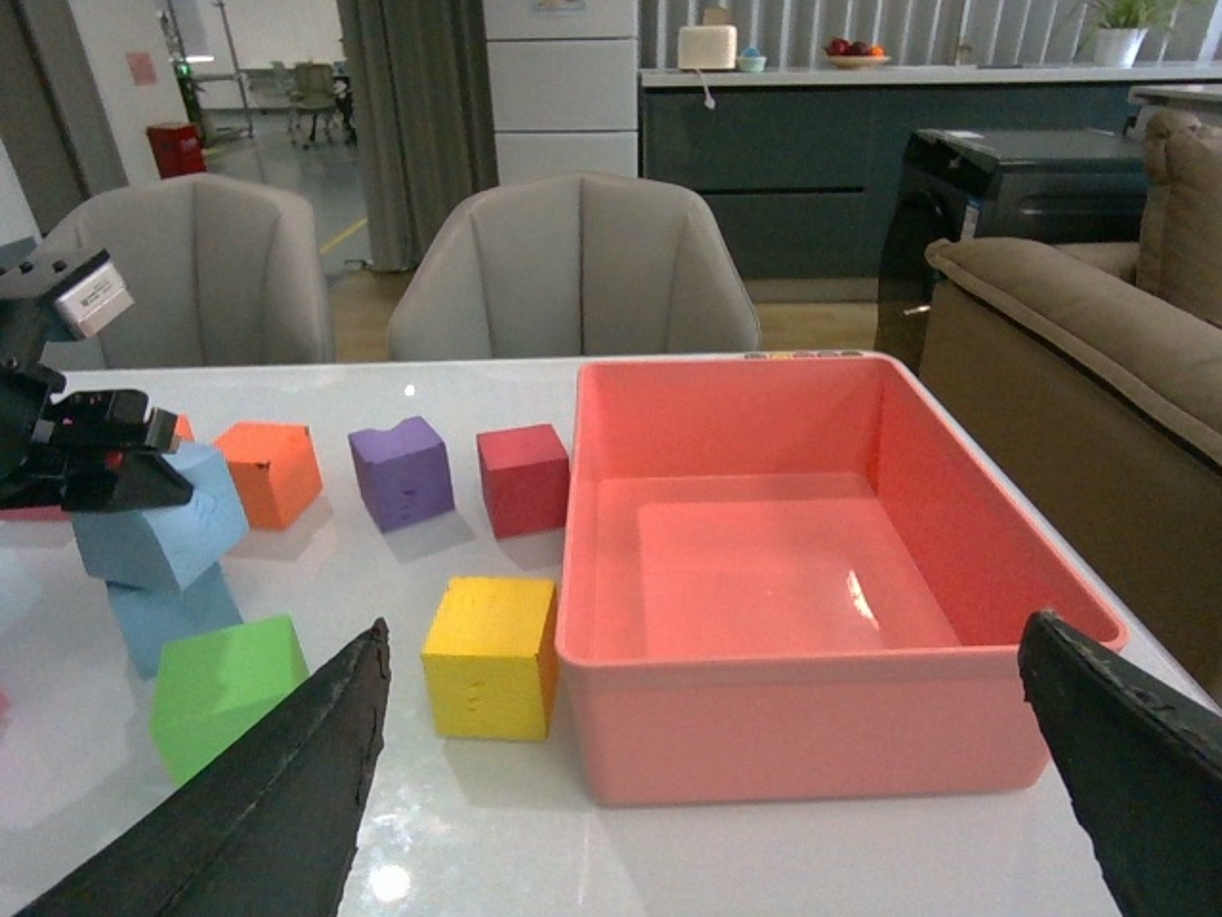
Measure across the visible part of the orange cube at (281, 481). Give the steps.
Physical size ≈ 8.1 cm
Endpoints: (255, 423), (297, 517)
Apparent size = √((297 - 255)² + (517 - 423)²) = 103 px
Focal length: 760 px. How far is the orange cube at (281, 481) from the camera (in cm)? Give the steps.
Depth = focal length · physical size / apparent size = 760 · 8.1 / 103 = 59.8 cm
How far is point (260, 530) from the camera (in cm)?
58.8
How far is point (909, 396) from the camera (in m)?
0.552
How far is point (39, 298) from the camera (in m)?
0.330
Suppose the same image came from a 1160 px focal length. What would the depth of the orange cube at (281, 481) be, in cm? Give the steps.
Depth = focal length · physical size / apparent size = 1160 · 8.1 / 103 = 91.2 cm
